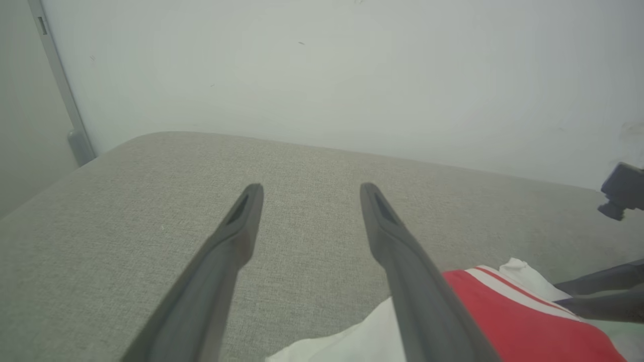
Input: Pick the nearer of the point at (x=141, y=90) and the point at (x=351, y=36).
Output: point at (x=351, y=36)
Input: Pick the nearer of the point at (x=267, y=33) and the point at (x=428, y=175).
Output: point at (x=428, y=175)
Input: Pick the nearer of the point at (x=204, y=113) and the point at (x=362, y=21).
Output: point at (x=362, y=21)
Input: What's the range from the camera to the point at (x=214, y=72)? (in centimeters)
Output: 56.8
